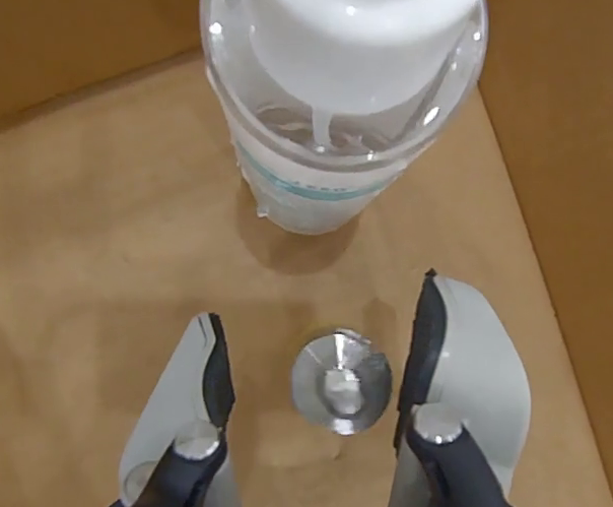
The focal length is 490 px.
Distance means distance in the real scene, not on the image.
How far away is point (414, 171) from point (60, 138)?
4.46 inches

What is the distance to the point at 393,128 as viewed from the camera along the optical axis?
2.71 inches

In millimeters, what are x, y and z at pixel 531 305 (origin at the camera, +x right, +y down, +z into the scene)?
(77, 17, 161)

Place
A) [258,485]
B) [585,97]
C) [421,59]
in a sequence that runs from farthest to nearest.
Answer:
[258,485] → [585,97] → [421,59]

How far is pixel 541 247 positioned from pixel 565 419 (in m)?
0.062

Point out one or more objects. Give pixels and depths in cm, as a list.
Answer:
- white-capped bottle [353,53]: 5.1 cm

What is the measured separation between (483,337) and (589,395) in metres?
0.088

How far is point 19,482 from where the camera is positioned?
15.2cm

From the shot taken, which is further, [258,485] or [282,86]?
[258,485]

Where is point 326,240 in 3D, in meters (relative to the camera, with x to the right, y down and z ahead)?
(0.006, -0.004, 0.161)

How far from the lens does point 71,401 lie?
0.509 ft

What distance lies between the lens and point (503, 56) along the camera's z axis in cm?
14.7

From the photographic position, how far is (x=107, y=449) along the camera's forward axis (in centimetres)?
15.4

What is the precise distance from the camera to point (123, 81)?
0.162 meters

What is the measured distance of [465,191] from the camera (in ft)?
0.536

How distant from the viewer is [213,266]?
160 millimetres
